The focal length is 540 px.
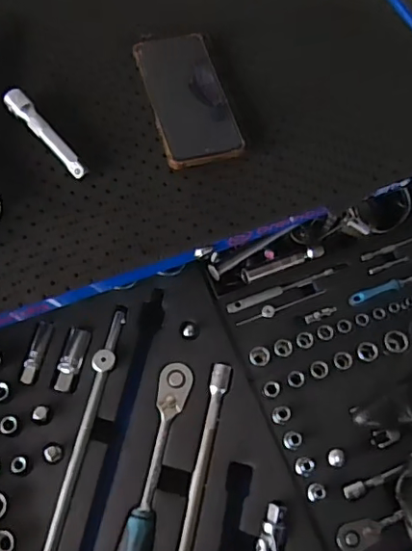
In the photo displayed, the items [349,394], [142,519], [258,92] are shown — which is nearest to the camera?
[142,519]

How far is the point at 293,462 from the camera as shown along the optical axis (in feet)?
1.692

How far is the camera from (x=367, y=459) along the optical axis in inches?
20.38

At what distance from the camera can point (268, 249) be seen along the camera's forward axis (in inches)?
23.32

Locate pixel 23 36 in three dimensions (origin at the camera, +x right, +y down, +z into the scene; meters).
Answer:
(-0.200, -0.263, 0.588)

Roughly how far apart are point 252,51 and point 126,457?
0.463 meters

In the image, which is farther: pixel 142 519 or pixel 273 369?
pixel 273 369

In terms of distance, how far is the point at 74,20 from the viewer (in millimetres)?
606

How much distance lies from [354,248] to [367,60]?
0.215m

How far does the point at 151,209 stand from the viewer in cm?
52.6

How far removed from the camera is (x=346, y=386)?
0.543m

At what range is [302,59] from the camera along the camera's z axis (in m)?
0.626

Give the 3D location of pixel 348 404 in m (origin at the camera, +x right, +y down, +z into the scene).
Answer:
(0.140, 0.126, 0.536)

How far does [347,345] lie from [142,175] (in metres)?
0.269

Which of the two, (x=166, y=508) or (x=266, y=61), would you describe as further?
(x=266, y=61)

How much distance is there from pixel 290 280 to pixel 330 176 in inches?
4.66

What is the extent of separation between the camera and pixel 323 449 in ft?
1.704

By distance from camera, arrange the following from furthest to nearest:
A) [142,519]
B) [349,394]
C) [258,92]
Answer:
[258,92] > [349,394] > [142,519]

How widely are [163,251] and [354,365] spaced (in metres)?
0.225

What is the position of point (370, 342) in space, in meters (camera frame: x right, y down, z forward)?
(0.167, 0.068, 0.557)

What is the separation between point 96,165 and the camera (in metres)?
0.539

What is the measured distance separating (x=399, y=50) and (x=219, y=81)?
0.701 ft

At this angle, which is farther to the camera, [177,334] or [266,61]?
[266,61]
